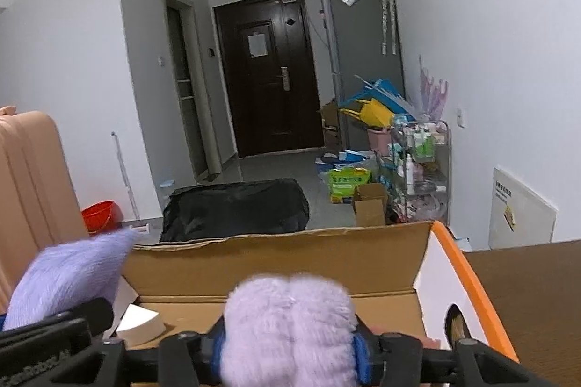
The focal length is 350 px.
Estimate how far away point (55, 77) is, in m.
2.127
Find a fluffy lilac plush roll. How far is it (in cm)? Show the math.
Location: (290, 344)
Edges: (222, 346), (353, 343)
Size in the image = sqrt((353 - 222)**2 + (346 - 343)**2) = 131 px
Physical size ~ 4.1 cm
Distance from the camera = focal length * physical size / size in the image = 350 * 4.1 / 131 = 11.0 cm
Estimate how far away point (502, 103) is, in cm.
97.3
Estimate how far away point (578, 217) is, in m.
0.632
